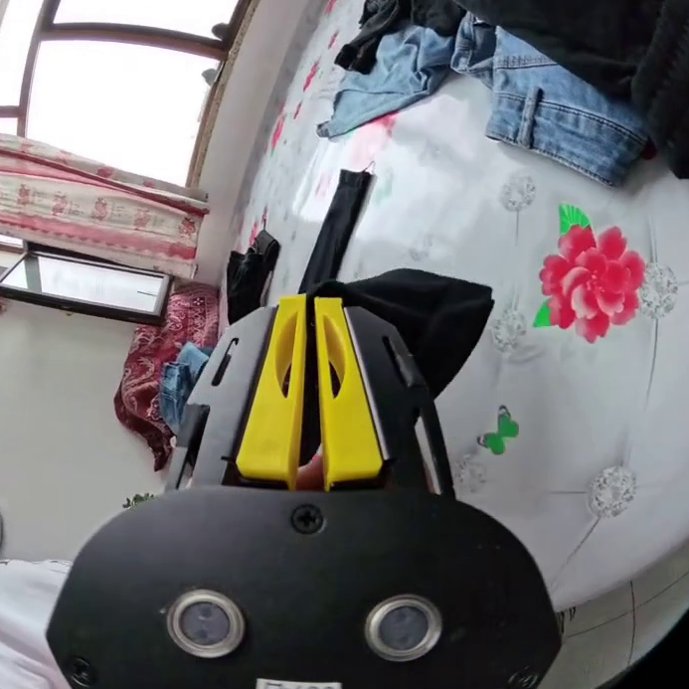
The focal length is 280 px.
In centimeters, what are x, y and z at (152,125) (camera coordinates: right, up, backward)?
(-113.5, 130.9, -107.3)

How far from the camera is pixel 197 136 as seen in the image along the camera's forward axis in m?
1.128

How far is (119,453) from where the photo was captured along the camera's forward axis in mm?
1235

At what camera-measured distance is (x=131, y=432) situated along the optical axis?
1324 millimetres

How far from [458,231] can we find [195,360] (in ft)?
2.826

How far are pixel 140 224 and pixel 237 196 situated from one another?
0.615 m

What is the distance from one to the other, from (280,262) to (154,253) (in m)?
1.212

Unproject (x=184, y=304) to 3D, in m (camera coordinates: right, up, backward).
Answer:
(-1.062, 0.244, -1.639)

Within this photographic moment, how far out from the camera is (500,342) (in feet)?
0.629

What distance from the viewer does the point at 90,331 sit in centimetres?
138.6

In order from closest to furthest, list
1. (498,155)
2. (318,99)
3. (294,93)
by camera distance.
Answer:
(498,155) < (318,99) < (294,93)

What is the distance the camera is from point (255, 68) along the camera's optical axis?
0.907 meters

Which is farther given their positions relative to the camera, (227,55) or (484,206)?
(227,55)

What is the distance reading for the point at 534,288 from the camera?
6.70 inches

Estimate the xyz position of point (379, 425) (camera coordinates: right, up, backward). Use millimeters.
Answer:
(9, -21, -73)

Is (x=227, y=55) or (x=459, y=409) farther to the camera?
(x=227, y=55)

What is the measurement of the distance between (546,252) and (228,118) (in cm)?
160.9

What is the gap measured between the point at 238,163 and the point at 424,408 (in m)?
1.693

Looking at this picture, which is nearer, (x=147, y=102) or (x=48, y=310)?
(x=147, y=102)

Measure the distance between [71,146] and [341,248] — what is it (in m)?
2.089

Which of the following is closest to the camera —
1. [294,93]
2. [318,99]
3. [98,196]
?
[318,99]

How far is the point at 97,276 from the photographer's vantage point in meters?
1.420

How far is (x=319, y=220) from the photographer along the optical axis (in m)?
0.486
